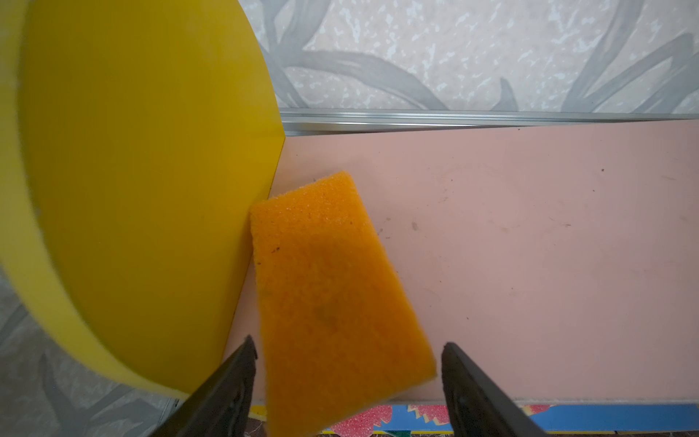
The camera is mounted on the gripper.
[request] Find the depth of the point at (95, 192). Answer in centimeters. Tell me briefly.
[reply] The point at (95, 192) sits about 6.5 cm away.
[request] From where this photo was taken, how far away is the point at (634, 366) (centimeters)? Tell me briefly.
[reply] Close to 11.0 cm.
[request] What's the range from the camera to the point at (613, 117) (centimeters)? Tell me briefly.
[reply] 27.7 cm from the camera.
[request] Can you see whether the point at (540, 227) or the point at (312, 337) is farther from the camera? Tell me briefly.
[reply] The point at (540, 227) is the farther one.
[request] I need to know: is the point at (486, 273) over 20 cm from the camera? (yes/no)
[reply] no
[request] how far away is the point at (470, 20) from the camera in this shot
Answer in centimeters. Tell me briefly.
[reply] The depth is 23.5 cm.
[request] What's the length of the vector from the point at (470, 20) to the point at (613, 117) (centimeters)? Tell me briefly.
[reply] Around 20.0 cm, point to point.
